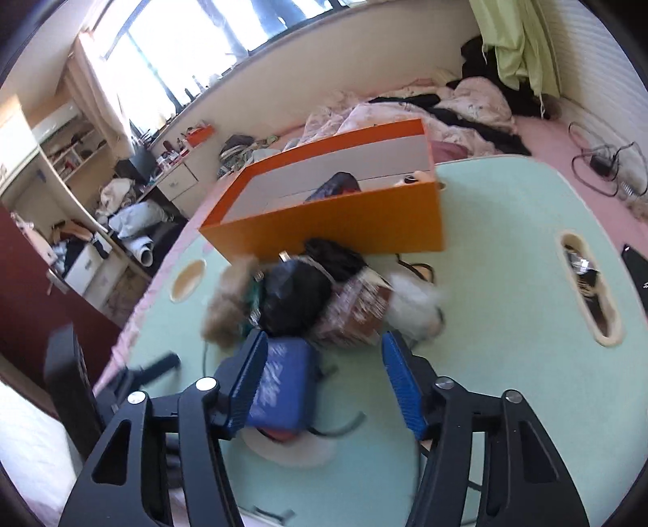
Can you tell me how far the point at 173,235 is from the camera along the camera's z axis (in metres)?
1.536

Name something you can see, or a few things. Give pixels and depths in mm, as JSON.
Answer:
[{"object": "tin", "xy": [280, 381], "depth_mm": 147}, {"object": "brown card box", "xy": [357, 312], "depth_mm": 133}]

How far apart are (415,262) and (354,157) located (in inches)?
5.63

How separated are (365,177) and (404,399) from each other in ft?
0.800

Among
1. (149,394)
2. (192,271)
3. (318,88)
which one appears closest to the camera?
(149,394)

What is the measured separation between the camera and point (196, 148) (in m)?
1.297

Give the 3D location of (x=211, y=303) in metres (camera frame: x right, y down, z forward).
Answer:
(-0.096, 0.027, 0.199)

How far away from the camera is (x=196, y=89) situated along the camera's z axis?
120.1cm

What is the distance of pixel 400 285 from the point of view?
0.487 ft

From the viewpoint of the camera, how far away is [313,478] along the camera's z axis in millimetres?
115

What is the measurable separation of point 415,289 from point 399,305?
0.046ft

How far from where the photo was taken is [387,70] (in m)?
0.956

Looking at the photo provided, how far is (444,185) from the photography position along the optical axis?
0.760 feet

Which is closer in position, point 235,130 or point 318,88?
point 318,88

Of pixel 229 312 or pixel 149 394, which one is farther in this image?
pixel 149 394

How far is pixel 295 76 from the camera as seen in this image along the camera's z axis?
107.3 cm

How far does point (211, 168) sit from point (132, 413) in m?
1.680

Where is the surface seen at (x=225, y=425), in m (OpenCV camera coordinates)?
(-0.029, 0.046, 0.061)
